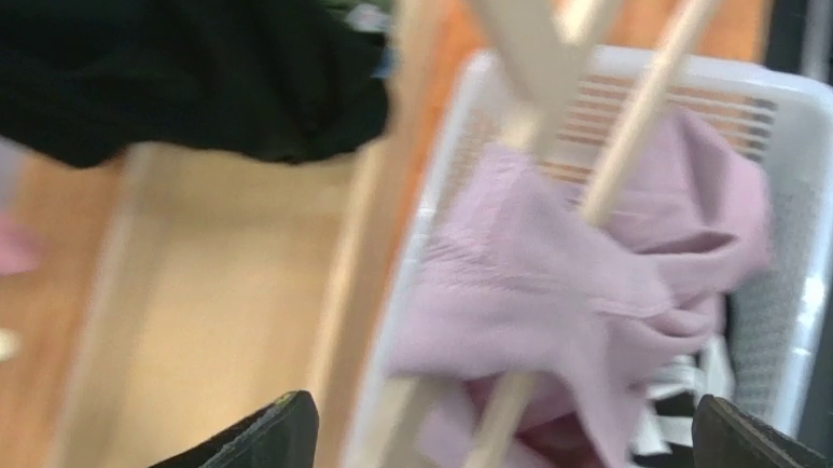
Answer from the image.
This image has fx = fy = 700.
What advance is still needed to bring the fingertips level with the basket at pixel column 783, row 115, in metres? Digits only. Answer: 0.326
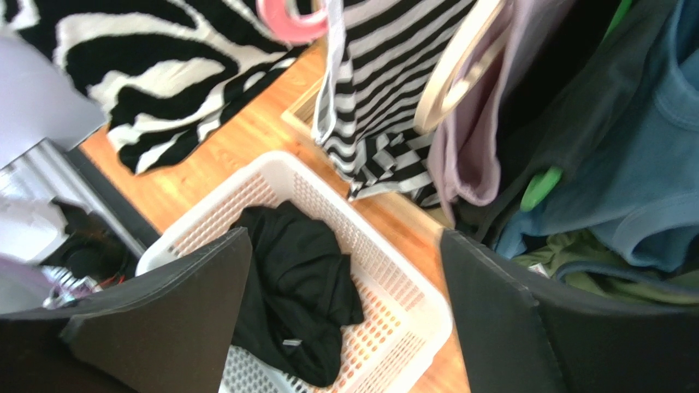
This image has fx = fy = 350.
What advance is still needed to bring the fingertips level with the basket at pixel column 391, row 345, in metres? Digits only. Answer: 0.068
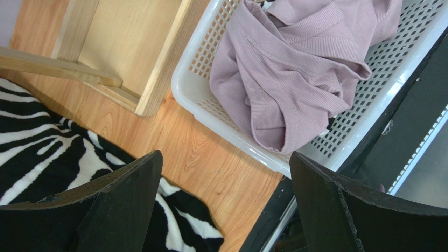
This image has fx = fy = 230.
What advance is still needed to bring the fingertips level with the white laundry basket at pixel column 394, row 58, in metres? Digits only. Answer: 0.180
